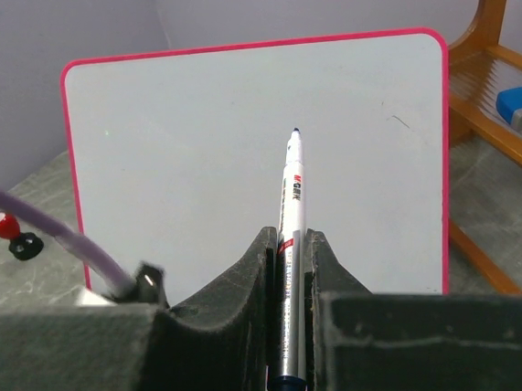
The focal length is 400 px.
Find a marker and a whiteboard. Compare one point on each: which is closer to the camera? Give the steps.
Marker: at (286, 387), depth ≈ 9.7 cm
Whiteboard: at (182, 116), depth ≈ 42.3 cm
Compare the depths: 9.7 < 42.3
Answer: marker
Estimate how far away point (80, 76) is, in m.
0.437
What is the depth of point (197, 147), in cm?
42.5
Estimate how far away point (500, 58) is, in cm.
51.4
